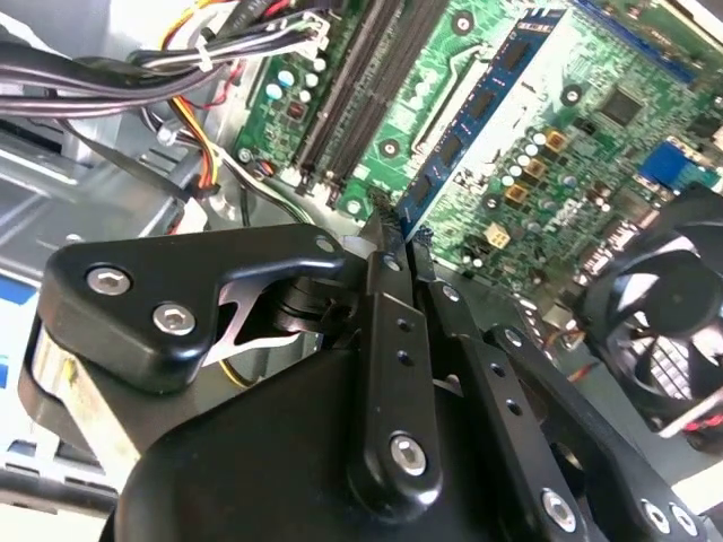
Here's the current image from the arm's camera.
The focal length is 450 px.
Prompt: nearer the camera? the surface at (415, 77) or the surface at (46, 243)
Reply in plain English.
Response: Between the surface at (415, 77) and the surface at (46, 243), the one more in the foreground is the surface at (46, 243).

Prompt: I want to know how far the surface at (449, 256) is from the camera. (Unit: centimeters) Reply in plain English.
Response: The range from the camera to the surface at (449, 256) is 30.6 cm.

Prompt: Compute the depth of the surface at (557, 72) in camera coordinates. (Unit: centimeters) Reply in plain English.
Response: In this image, the depth of the surface at (557, 72) is roughly 24.2 cm.

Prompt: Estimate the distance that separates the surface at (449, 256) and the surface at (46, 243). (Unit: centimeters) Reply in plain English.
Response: The vector from the surface at (449, 256) to the surface at (46, 243) has a length of 22.8 cm.

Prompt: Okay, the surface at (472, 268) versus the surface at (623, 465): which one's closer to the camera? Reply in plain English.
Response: For the surface at (472, 268) versus the surface at (623, 465), closer to the camera is the surface at (623, 465).

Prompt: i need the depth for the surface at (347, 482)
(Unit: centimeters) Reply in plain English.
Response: Relative to the camera, the surface at (347, 482) sits at a depth of 6.3 cm.

